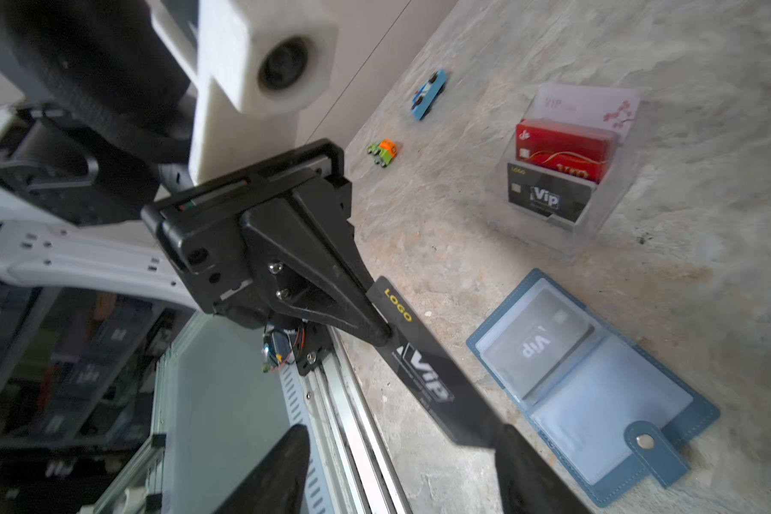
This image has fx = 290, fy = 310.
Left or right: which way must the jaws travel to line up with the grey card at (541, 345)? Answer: right
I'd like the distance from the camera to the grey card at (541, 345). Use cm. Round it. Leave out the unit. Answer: 26
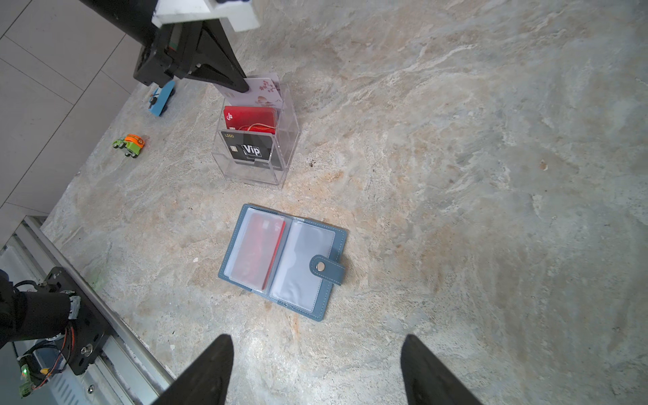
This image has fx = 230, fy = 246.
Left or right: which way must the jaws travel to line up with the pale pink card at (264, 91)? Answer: left
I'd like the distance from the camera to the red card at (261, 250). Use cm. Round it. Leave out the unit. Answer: 30
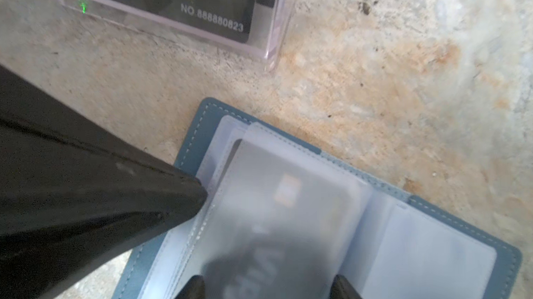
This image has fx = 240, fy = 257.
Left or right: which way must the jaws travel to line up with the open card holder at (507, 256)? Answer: right
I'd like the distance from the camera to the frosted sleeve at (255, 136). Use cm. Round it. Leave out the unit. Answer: 10
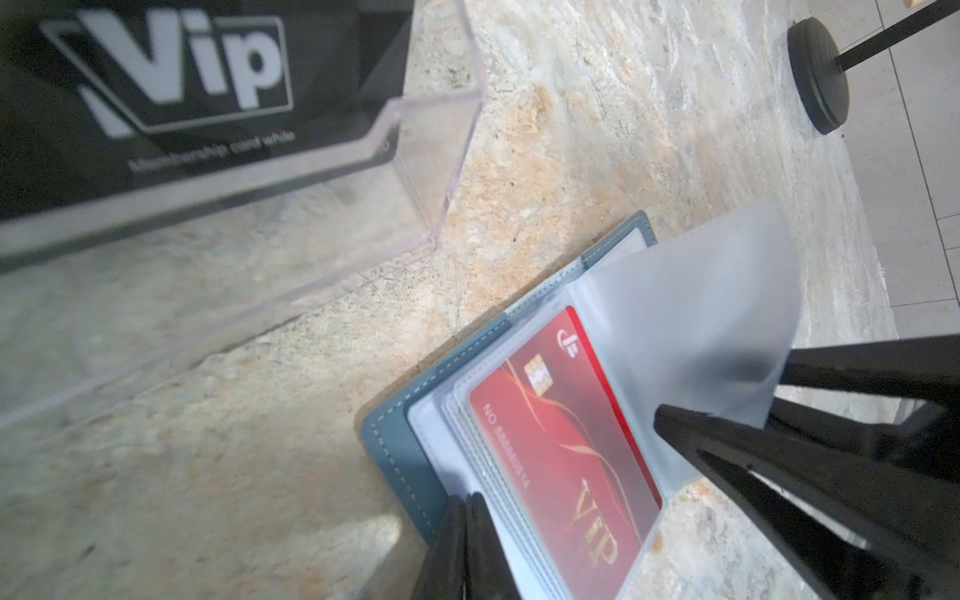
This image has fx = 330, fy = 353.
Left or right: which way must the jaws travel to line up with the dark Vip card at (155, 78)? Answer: left
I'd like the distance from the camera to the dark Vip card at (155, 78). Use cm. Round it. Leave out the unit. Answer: 5
